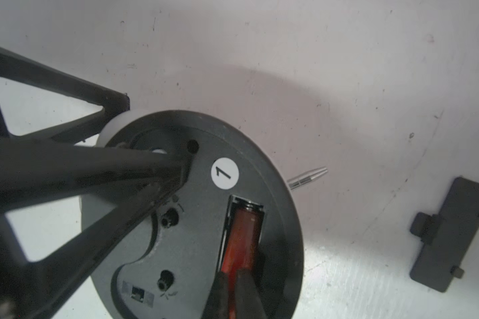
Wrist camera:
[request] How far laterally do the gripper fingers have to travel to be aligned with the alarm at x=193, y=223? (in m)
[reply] Left by 0.011 m.
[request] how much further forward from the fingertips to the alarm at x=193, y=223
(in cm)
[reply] 1.6 cm.
